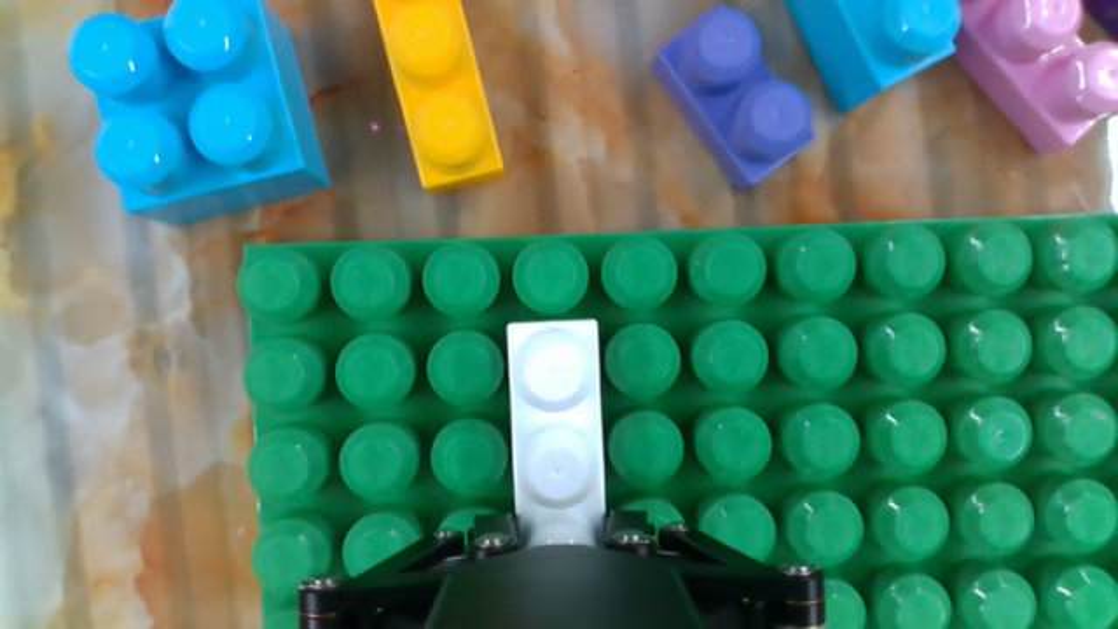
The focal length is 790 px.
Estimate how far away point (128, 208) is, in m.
0.270
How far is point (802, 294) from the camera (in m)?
0.225
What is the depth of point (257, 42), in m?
0.270
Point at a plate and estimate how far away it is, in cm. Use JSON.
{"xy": [874, 435], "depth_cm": 22.9}
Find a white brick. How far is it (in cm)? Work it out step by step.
Position in the image: (558, 416)
Endpoints: (510, 435), (601, 431)
Size in the image = sqrt((601 - 510)^2 + (435 - 431)^2) = 91 px
Actual size: about 2.0 cm
Depth = focal length * actual size / size in the image = 790 * 2.0 / 91 = 17.4 cm
